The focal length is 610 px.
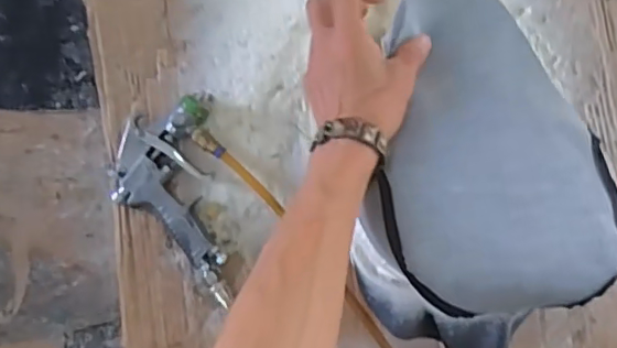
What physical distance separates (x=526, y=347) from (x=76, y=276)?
458 millimetres

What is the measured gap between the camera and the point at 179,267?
619 millimetres

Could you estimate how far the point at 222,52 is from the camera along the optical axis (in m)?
0.647

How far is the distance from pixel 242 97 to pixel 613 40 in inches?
15.54

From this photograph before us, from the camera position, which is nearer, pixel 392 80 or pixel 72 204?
pixel 392 80

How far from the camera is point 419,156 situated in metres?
0.476

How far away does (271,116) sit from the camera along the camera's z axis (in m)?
0.637

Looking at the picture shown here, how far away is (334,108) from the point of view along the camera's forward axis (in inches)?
18.58

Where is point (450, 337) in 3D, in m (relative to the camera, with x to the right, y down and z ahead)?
(0.126, 0.145, 0.542)

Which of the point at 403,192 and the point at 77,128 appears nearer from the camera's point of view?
the point at 403,192

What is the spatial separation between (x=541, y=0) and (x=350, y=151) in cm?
32.9

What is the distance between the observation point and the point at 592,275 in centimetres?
44.2

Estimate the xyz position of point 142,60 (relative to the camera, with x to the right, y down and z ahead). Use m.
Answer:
(-0.176, -0.121, 0.650)

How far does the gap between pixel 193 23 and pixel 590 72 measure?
0.421 m

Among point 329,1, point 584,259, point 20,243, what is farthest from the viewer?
point 20,243

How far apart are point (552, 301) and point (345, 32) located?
254 millimetres

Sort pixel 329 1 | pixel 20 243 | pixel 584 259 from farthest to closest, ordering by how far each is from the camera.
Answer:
pixel 20 243, pixel 329 1, pixel 584 259

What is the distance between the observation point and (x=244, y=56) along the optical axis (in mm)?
645

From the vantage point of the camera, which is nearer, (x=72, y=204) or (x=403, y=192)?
(x=403, y=192)

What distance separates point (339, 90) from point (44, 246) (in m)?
0.360

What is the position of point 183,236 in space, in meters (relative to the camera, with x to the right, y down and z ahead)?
(-0.124, 0.061, 0.604)

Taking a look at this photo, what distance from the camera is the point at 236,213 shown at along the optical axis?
623mm

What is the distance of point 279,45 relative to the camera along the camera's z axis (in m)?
0.643
